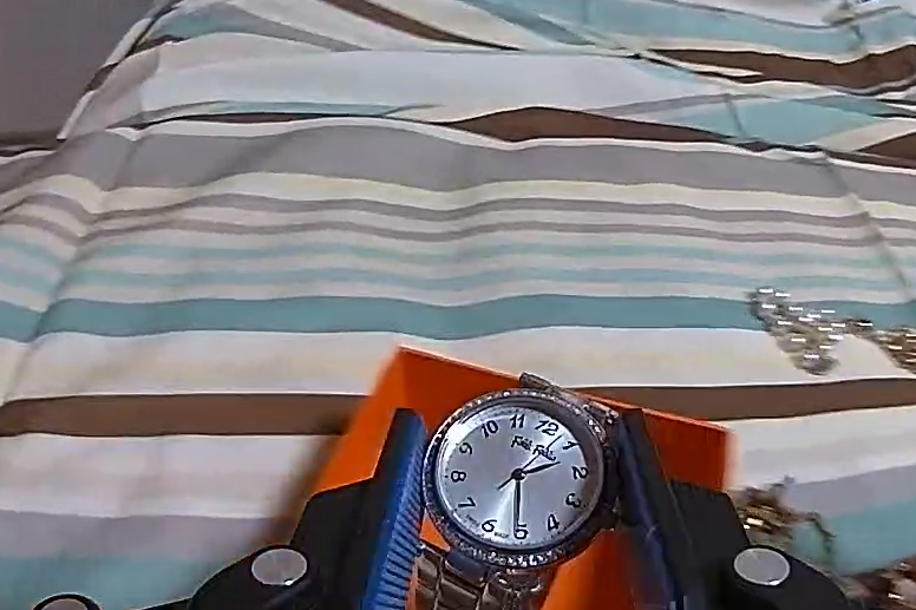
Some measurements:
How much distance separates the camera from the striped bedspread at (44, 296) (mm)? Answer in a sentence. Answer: Seen from the camera, the striped bedspread at (44, 296) lies at a depth of 268 mm.
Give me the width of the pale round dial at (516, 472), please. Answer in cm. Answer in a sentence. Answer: The breadth of the pale round dial at (516, 472) is about 2.8 cm.
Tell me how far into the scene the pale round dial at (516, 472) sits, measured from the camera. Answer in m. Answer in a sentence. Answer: The camera sees the pale round dial at (516, 472) at a depth of 0.115 m.
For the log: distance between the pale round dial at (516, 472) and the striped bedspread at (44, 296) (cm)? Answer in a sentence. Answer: The distance of the pale round dial at (516, 472) from the striped bedspread at (44, 296) is about 25.7 cm.
